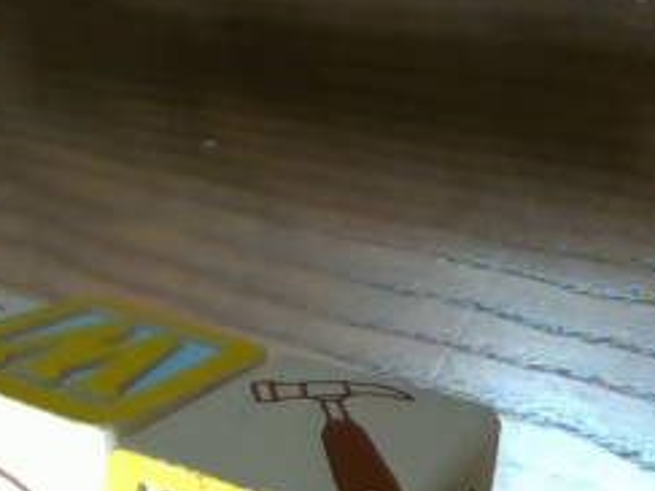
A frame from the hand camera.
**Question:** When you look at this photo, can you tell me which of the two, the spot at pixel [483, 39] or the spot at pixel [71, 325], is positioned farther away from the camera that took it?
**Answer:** The spot at pixel [483, 39].

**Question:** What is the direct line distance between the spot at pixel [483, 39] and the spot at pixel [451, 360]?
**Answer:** Around 6.3 cm.

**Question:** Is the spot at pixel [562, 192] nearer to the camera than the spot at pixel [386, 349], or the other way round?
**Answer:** The spot at pixel [562, 192].

